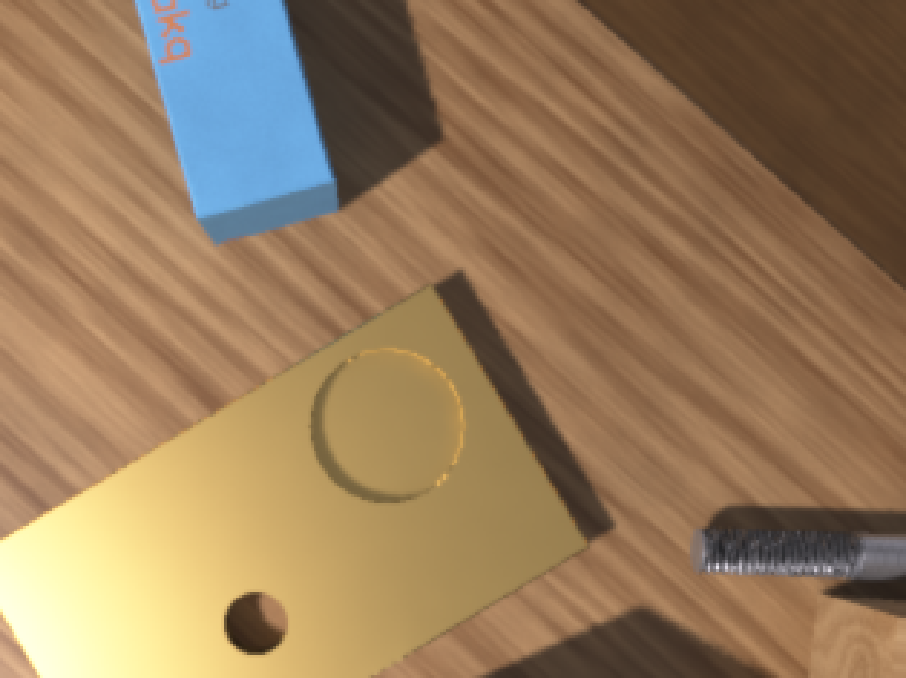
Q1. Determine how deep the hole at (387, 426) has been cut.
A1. 4 mm

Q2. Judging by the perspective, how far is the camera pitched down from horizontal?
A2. 83 deg

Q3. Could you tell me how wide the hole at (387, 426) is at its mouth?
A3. 39 mm

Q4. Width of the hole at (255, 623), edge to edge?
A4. 16 mm

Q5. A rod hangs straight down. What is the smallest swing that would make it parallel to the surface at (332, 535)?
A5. 90 deg

